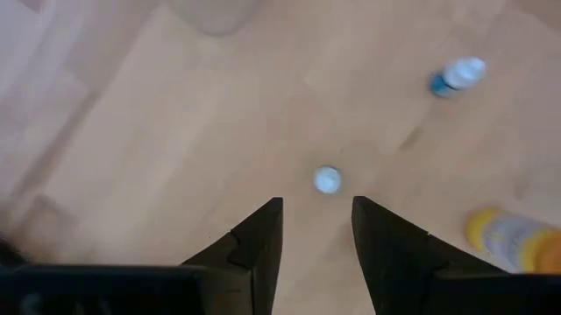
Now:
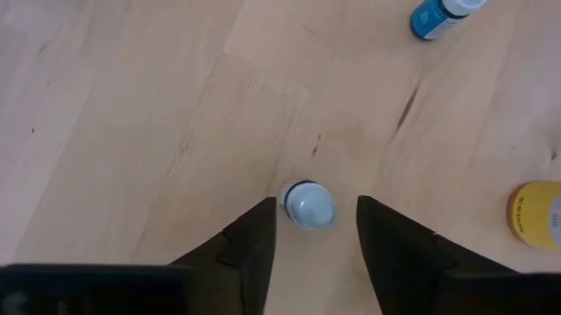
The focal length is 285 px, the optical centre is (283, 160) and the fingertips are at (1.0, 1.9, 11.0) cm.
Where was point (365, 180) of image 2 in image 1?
[370, 174]
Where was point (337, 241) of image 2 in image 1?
[341, 206]
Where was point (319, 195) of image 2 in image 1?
[334, 176]
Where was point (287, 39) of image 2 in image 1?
[344, 81]
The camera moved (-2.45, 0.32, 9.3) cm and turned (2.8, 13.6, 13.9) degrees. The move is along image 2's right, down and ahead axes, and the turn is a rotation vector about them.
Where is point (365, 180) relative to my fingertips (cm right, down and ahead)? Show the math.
In image 1: (370, 174)
Lens distortion: small
Corrected for the turn = (370, 174) rotated by (-2.8, -13.6, -13.9) degrees = (303, 175)
Disparity in x = 303 - 365 = -62 px
Pixels from centre = 303 - 283 = 20 px
Depth = (focal length * move right - pixels from centre * move ahead) / disparity = (285 * (-2.45) - 20 * 9.3) / (-62) = (-698.25 - 186) / (-62) = -884.25 / (-62) = 14.3 cm
Right of the camera = (x - centre x) * depth / focal length = (365 - 283) * 14.3 / 285 = 4.1 cm
Down from the camera = (y - centre y) * depth / focal length = (180 - 160) * 14.3 / 285 = 1.0 cm
Offset = (right, down, depth) - fingertips = (4.1, 1.0, 14.3) - (1.0, 1.9, 11.0) = (3.1, -0.9, 3.3) cm
Would the fingertips close on that exact spot? no
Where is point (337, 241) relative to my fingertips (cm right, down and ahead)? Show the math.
In image 1: (341, 206)
Lens distortion: small
Corrected for the turn = (341, 206) rotated by (-2.8, -13.6, -13.9) degrees = (284, 212)
Disparity in x = 284 - 337 = -53 px
Pixels from centre = 284 - 283 = 1 px
Depth = (focal length * move right - pixels from centre * move ahead) / disparity = (285 * (-2.45) - 1 * 9.3) / (-53) = (-698.25 - 9.3) / (-53) = -707.55 / (-53) = 13.3 cm
Right of the camera = (x - centre x) * depth / focal length = (337 - 283) * 13.3 / 285 = 2.5 cm
Down from the camera = (y - centre y) * depth / focal length = (241 - 160) * 13.3 / 285 = 3.8 cm
Offset = (right, down, depth) - fingertips = (2.5, 3.8, 13.3) - (1.0, 1.9, 11.0) = (1.5, 1.9, 2.3) cm
Would the fingertips close on that exact spot? no
